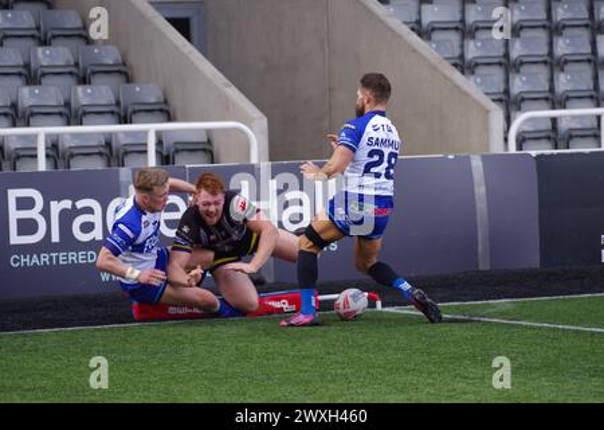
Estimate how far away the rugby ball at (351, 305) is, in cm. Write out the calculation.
Edge pixels: (334, 303), (368, 303)
Real size ≈ 25.3 cm
Apparent size = 368 - 334 = 34 px
Focal length ≈ 1620 px
Distance from the camera = focal length * real size / apparent size = 1620 * 25.3 / 34 = 1205.5 cm
